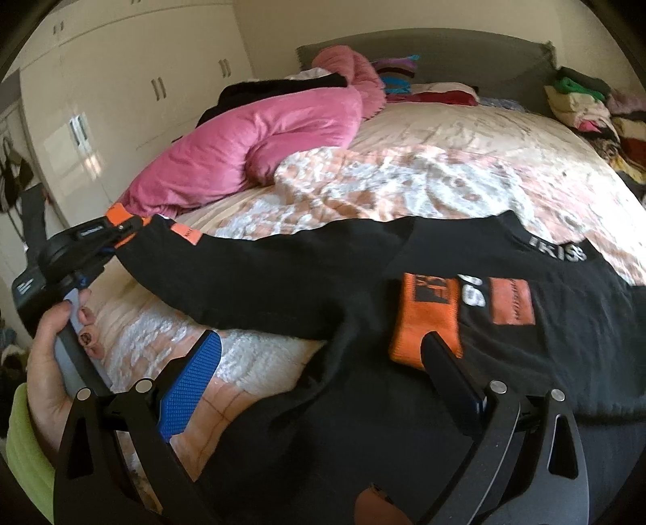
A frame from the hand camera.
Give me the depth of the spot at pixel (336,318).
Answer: 19.0 centimetres
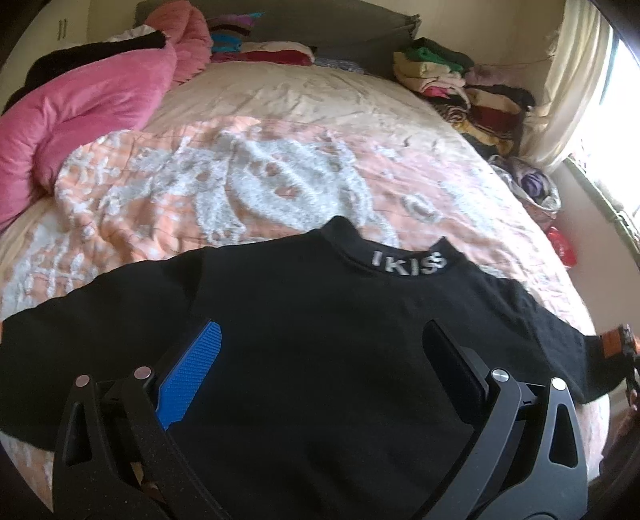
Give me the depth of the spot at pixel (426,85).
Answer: 108.0 centimetres
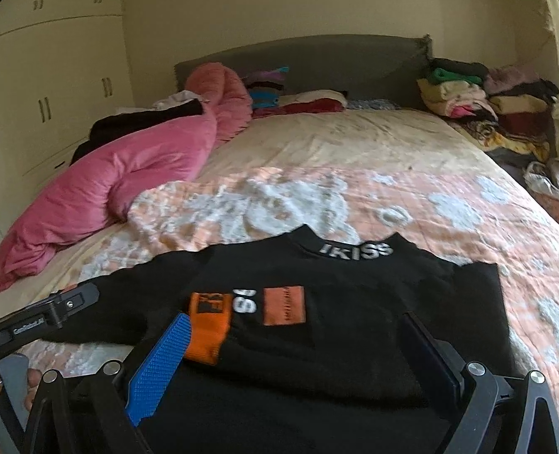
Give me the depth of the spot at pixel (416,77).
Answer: 144.6 centimetres
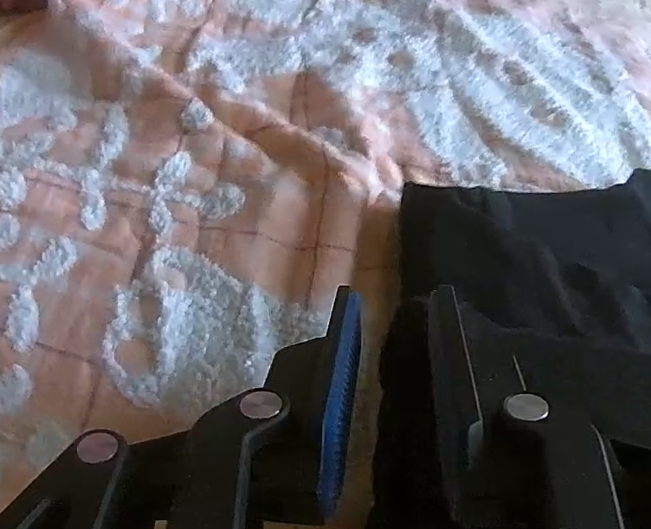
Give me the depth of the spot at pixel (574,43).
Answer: 42.3 centimetres
